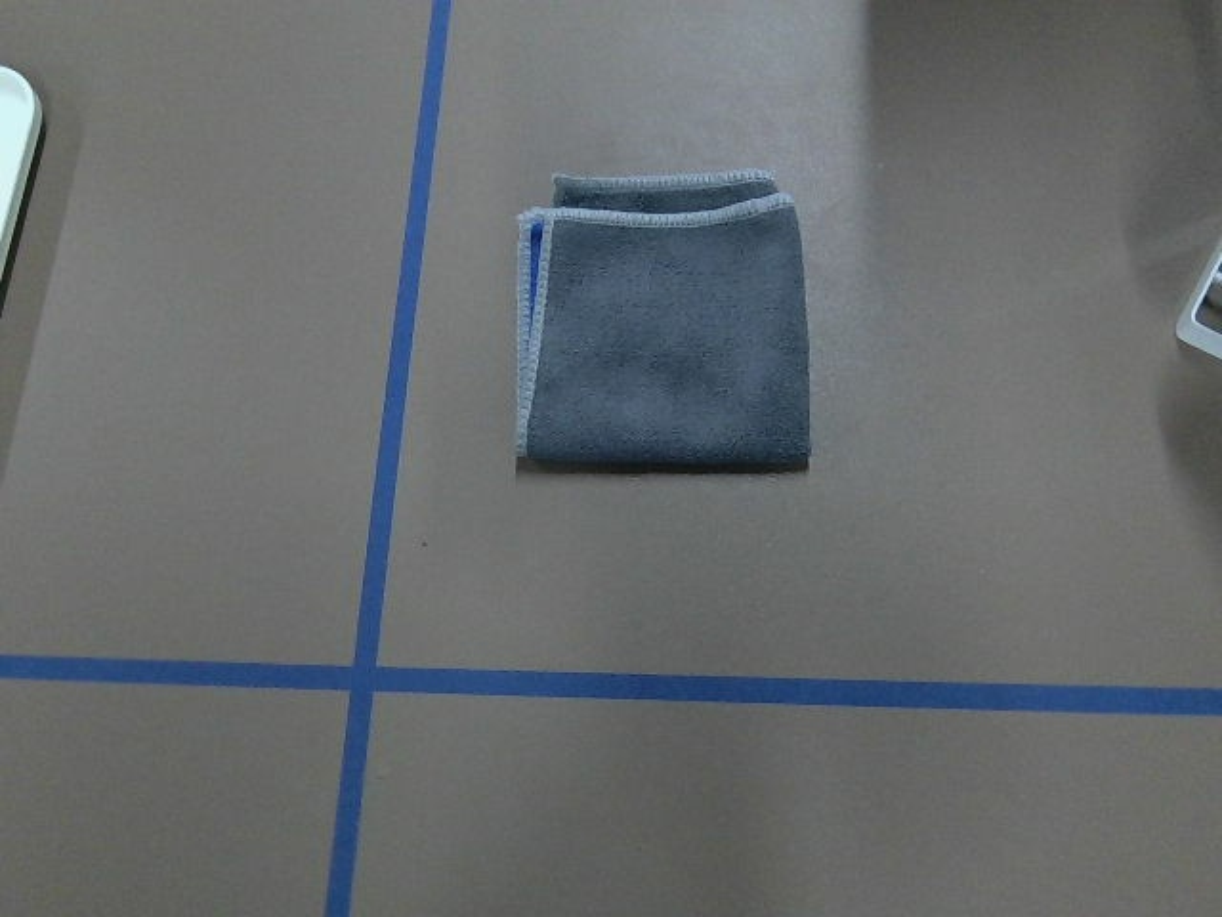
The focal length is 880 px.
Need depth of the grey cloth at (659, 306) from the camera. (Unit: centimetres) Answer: 38.8 centimetres.
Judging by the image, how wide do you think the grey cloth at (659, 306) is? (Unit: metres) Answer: 0.126 metres.
